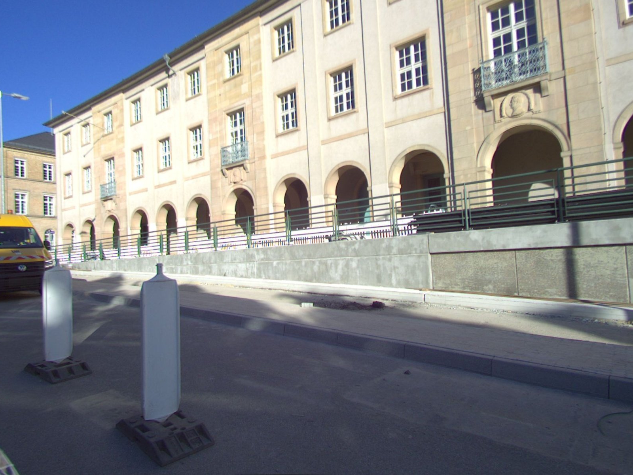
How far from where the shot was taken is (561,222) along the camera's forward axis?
9042 millimetres

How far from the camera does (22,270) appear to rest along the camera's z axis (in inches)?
401

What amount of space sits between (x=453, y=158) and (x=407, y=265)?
6294 mm

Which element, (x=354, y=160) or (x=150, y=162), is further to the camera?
(x=150, y=162)

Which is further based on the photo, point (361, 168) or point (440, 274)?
point (361, 168)

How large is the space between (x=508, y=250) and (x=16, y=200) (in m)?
52.6

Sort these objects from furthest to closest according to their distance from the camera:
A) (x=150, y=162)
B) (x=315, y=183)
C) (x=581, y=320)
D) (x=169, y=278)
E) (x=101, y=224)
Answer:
(x=101, y=224) → (x=150, y=162) → (x=315, y=183) → (x=169, y=278) → (x=581, y=320)

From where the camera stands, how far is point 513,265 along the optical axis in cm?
968

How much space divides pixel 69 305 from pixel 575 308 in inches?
448

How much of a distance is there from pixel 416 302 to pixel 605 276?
3888mm

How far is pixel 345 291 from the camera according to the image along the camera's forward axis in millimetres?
11554

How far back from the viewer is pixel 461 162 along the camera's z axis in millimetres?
15143

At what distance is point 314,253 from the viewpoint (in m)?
13.0

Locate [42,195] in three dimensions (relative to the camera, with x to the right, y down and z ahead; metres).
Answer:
(-32.61, -4.87, 44.69)

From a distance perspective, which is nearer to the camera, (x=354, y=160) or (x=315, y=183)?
(x=354, y=160)

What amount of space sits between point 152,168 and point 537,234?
24.6 metres

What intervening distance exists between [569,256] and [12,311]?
12.5 m

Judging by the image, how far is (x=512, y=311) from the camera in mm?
9030

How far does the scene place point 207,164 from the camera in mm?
23808

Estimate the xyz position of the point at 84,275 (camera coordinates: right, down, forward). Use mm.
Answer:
(-13022, 2063, 21286)

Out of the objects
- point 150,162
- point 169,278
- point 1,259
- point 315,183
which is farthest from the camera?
point 150,162

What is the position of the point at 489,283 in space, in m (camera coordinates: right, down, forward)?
(4.20, 1.09, 10.00)

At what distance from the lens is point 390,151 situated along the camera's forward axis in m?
17.0
